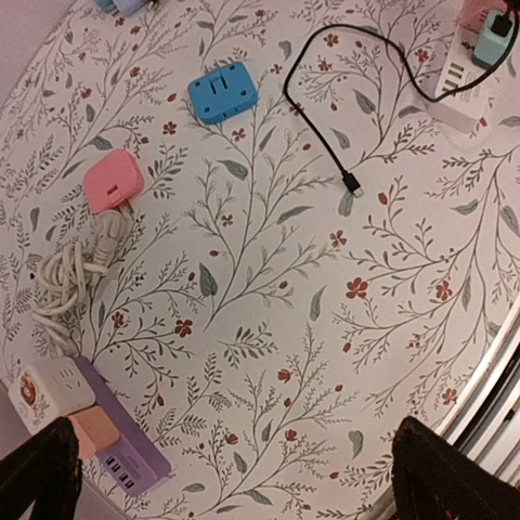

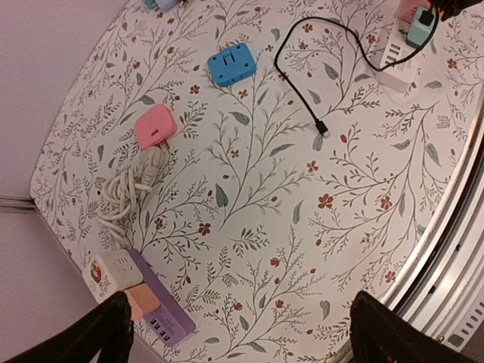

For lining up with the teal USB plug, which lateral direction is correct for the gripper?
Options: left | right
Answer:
right
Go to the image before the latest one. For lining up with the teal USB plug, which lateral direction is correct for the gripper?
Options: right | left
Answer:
right
